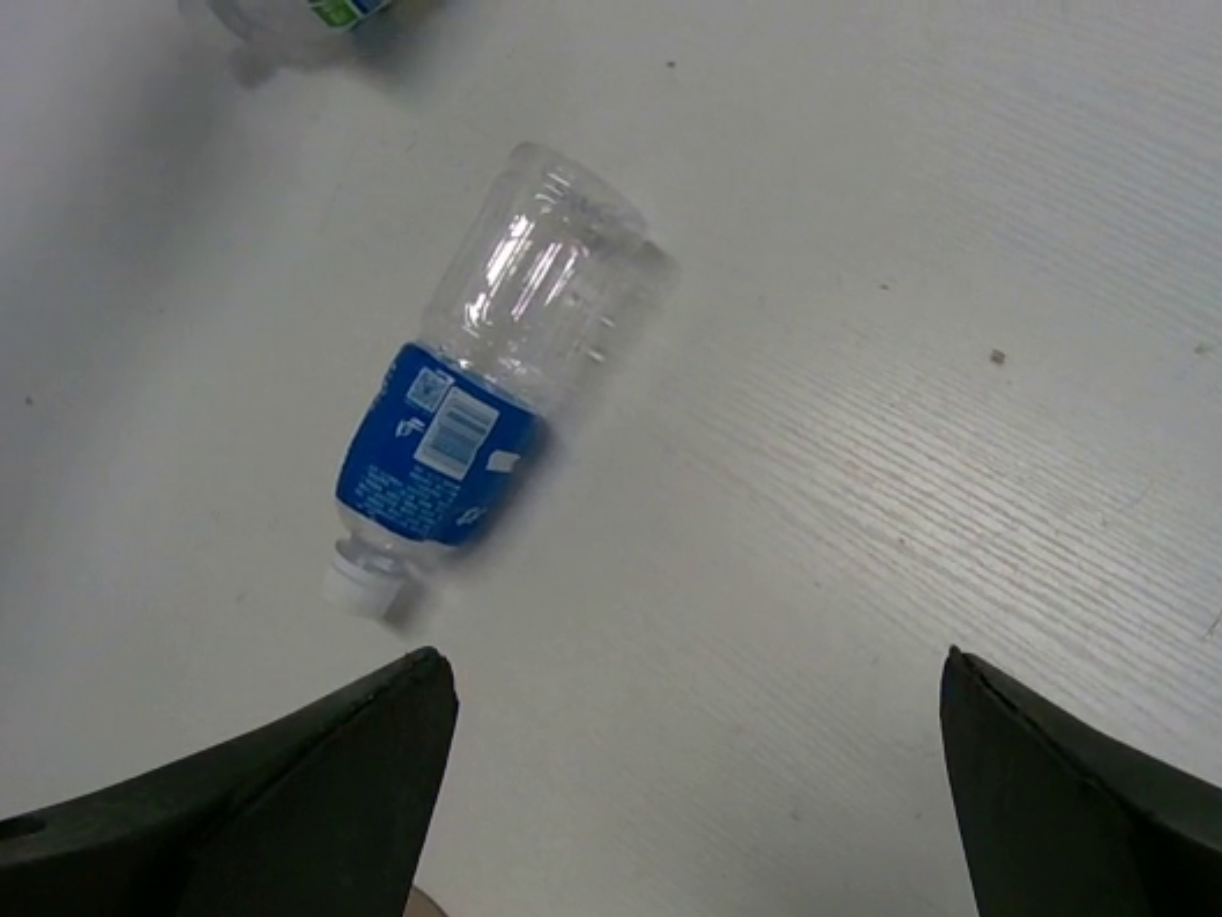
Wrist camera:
### Tell me the width of the bottle at (519, 313) in the real world. Give it in centimetres.
6.2 cm.

### I'd like the real length of the bottle at (519, 313), please. Give it in centimetres.
21.6 cm.

### What's the distance to the bottle at (519, 313) from the camera position, in centimetres?
39.8 cm.

